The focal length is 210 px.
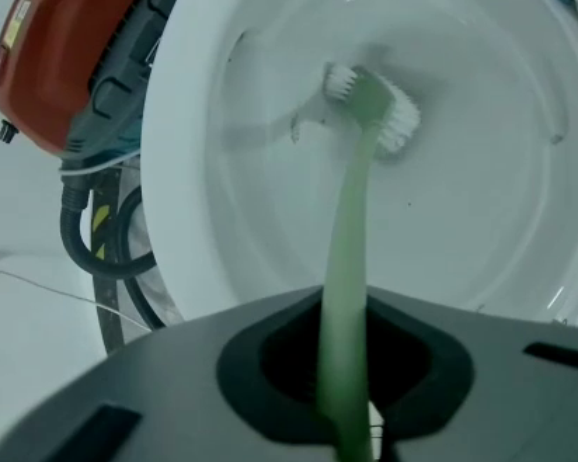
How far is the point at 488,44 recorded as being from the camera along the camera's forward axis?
0.325ft

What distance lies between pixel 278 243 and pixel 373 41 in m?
0.228

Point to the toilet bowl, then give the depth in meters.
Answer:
[515,205], 0.148 meters

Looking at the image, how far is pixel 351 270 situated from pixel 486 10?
271 mm

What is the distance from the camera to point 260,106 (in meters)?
0.149

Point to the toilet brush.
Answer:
[351, 247]

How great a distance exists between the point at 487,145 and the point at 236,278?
28.0 centimetres

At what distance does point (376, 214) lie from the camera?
0.235m

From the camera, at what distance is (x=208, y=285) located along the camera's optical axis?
110mm

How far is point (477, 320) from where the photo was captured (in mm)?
58

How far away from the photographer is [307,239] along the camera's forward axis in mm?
195

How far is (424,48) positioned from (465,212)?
0.199m

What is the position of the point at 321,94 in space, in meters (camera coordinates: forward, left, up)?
(0.172, -0.028, 0.129)

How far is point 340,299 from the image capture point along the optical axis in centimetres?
8.8

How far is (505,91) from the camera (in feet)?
0.392

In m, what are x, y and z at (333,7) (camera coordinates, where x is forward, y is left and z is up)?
(0.118, -0.029, 0.192)

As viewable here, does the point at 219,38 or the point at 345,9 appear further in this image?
the point at 345,9

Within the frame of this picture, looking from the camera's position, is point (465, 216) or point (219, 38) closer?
point (219, 38)
